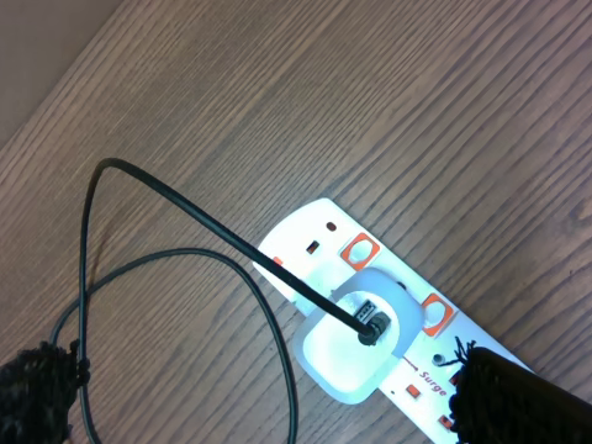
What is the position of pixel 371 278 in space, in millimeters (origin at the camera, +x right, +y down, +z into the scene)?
(40, 30, 216)

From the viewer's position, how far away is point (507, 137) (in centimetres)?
25.9

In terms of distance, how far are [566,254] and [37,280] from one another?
15.34 inches

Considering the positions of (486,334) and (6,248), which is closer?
(486,334)

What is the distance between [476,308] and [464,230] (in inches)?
1.92

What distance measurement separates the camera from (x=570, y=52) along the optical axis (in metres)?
0.258

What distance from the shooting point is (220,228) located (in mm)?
154

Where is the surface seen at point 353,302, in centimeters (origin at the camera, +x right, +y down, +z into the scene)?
(2.9, 4.2, 20.9)

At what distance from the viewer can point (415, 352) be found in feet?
0.746

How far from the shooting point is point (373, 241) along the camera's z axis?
249 millimetres

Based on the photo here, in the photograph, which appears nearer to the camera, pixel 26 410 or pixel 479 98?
pixel 26 410

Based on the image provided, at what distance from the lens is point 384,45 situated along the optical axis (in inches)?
11.19

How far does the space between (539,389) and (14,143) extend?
1.396 feet

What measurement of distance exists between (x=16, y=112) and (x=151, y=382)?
0.875ft

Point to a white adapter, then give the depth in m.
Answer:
(343, 361), 0.208 m

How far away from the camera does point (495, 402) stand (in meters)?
0.084

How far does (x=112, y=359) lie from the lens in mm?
301
